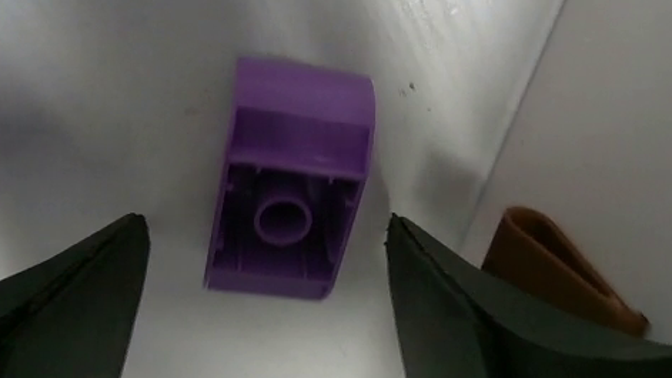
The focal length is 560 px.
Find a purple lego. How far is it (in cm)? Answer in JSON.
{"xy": [297, 160], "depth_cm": 11.9}
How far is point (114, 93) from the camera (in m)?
0.131
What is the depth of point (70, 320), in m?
0.097
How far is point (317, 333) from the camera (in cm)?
17.3
